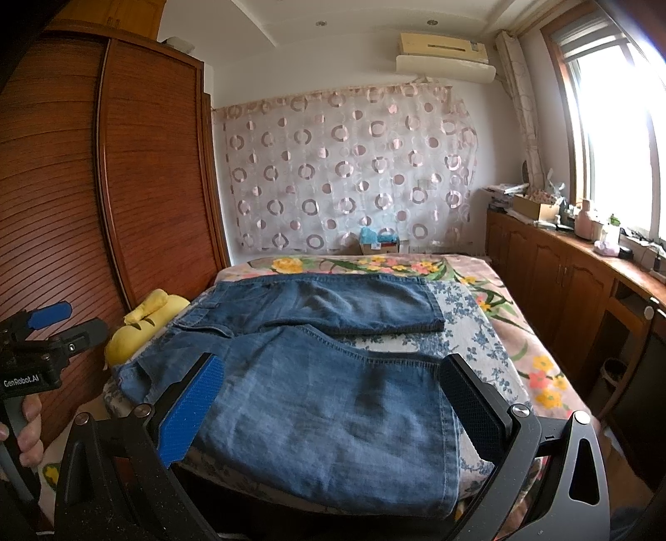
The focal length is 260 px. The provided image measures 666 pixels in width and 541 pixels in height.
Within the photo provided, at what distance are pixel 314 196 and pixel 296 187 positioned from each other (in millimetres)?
175

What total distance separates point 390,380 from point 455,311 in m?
0.17

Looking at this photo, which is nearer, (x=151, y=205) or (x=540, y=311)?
(x=151, y=205)

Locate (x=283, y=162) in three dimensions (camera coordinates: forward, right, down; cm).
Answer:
(202.1, -37.3, -109.7)

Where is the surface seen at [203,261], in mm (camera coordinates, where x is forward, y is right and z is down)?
(1333, -684, -171)

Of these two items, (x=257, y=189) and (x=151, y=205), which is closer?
(x=151, y=205)

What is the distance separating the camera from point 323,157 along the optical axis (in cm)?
195.7

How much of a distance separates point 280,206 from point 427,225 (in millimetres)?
1253

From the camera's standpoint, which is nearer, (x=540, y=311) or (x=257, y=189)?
(x=540, y=311)

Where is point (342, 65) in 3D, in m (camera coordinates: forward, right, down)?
(1.602, 0.128, -1.902)

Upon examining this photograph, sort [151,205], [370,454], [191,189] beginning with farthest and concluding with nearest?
1. [191,189]
2. [151,205]
3. [370,454]

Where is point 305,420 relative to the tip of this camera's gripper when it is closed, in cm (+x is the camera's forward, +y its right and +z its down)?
(2.7, -1.5, 4.7)

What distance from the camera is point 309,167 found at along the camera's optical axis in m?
2.00

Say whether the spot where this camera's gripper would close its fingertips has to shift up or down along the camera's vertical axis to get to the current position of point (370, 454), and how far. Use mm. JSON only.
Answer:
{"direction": "down", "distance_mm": 58}

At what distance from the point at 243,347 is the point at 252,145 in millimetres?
2301

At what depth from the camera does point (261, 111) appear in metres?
1.86

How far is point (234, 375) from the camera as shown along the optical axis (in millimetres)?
188

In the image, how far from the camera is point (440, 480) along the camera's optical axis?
107mm

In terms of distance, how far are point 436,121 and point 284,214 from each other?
1.53 meters

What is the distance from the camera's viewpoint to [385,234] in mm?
2090

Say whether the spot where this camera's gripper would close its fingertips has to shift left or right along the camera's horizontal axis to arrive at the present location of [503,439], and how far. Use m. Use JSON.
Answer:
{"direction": "right", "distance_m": 0.054}

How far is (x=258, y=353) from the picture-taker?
211 mm

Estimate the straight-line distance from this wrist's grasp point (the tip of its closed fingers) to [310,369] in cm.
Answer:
7.5

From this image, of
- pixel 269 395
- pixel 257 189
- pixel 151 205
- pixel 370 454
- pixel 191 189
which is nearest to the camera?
pixel 370 454

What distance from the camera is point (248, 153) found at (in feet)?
6.66

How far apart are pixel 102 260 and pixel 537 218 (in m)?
2.24

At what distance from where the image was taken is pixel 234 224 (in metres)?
2.31
